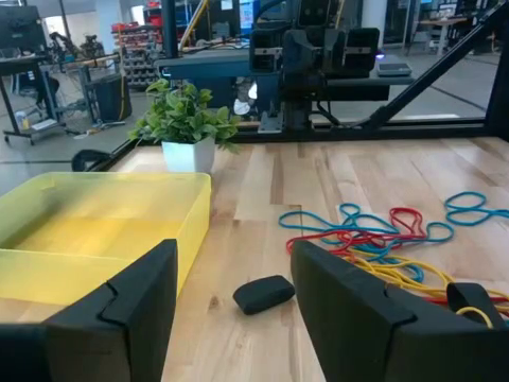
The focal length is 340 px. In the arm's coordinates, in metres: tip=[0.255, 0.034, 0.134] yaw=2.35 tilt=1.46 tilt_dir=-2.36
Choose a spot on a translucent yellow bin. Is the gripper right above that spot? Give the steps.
Translucent yellow bin: at (56, 232)
Going straight down, the gripper lands: below the picture
Error right in the picture ≈ -0.210 m
Error up in the picture ≈ 0.272 m
Picture right, in the arm's axes = (cos(yaw), sin(yaw)) = (cos(2.35), sin(2.35)) = (-0.703, 0.711)
Picture up, in the arm's axes = (-sin(yaw), cos(yaw)) = (-0.711, -0.703)
Move = error right × picture right + error up × picture up = -0.210 × (-0.703, 0.711) + 0.272 × (-0.711, -0.703) = (-0.046, -0.341) m
Target = tip + move = (0.255, 0.034) + (-0.046, -0.341) = (0.209, -0.307) m
Length of the move = √((-0.046)² + (-0.341)²) = 0.344 m
Lined up (within 0.02 m)? 0.344 ≥ 0.02, so no
